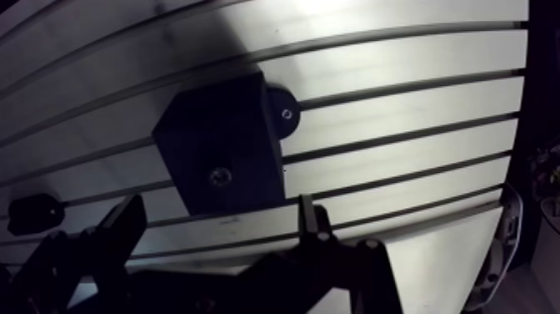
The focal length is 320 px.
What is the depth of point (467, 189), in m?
0.33
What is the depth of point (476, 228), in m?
0.35
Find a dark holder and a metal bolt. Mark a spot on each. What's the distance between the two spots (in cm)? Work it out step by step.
Dark holder: at (224, 124), depth ≈ 19.5 cm
Metal bolt: at (220, 174), depth ≈ 21.2 cm
Offset in the image plane ≈ 3.2 cm
Depth offset = 21.2 - 19.5 = 1.7 cm
Straight-line distance = √(offset in the image plane² + depth offset²) = √(3.2² + 1.7²) = 3.6 cm
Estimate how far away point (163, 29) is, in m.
0.22
